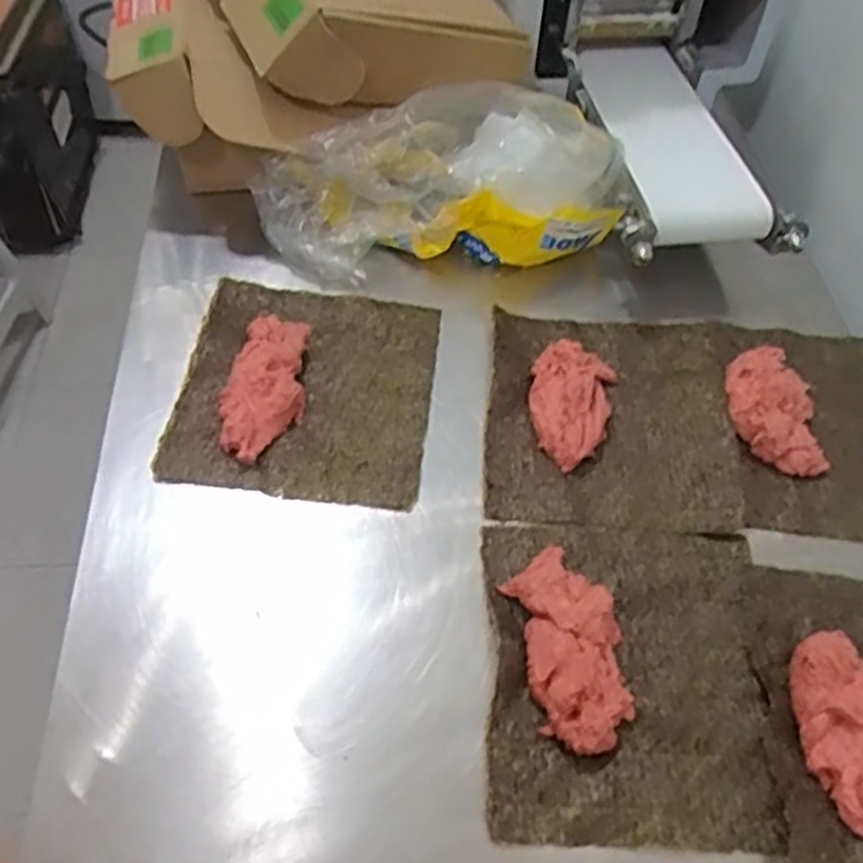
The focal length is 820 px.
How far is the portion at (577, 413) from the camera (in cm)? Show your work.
Opposite edges: (580, 343), (557, 465)
Physical size ≈ 9.4 cm
Size in the image = √((580 - 557)² + (465 - 343)²) = 124 px
Distance = focal length × physical size / size in the image = 820 × 9.4 / 124 = 62.2 cm
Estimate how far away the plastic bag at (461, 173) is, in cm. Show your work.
Opposite edges: (255, 203), (623, 161)
Physical size ≈ 32.0 cm
Size in the image = √((623 - 255)² + (203 - 161)²) = 370 px
Distance = focal length × physical size / size in the image = 820 × 32.0 / 370 = 70.9 cm
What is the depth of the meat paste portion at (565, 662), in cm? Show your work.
Opposite edges: (543, 548), (606, 752)
Physical size ≈ 13.1 cm
Size in the image = √((606 - 543)² + (752 - 548)²) = 214 px
Distance = focal length × physical size / size in the image = 820 × 13.1 / 214 = 50.2 cm
